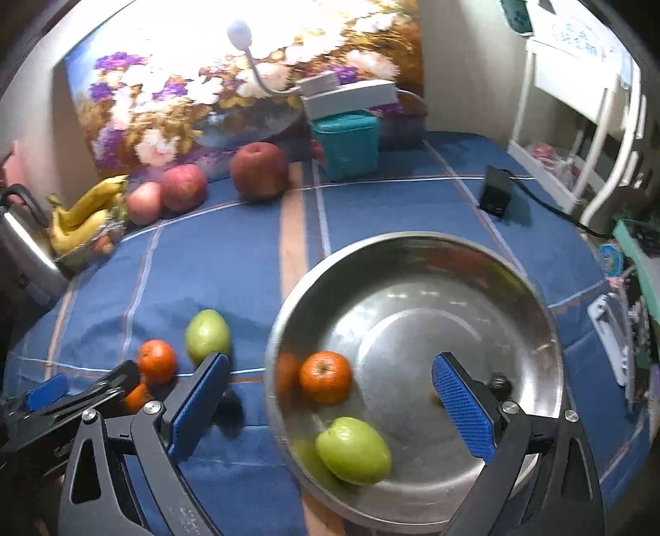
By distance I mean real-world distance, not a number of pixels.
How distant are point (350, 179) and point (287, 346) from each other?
237 millimetres

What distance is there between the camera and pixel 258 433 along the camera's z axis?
160mm

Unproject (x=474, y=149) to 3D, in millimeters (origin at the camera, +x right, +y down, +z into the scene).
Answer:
(267, -246, 361)

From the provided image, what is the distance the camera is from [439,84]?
328 millimetres

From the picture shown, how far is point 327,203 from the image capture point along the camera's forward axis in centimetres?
28.8

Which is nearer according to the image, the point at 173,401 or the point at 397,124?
the point at 173,401

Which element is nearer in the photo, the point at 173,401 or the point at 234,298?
the point at 173,401

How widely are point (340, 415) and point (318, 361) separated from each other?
4.6cm

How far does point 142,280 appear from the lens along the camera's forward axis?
0.258 metres

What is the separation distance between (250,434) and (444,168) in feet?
1.330

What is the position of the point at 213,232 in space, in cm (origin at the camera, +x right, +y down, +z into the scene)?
(-14.0, -6.2, 28.3)

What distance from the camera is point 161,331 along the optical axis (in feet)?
0.706

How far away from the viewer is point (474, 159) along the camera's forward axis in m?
0.339

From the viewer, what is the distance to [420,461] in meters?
0.139

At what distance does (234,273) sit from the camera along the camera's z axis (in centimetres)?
24.1

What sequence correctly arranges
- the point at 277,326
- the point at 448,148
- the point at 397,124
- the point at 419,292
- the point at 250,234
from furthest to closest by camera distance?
the point at 448,148 → the point at 397,124 → the point at 250,234 → the point at 419,292 → the point at 277,326

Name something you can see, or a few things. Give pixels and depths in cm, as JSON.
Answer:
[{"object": "steel bowl", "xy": [495, 289], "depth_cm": 19.2}]

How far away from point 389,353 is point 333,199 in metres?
0.192
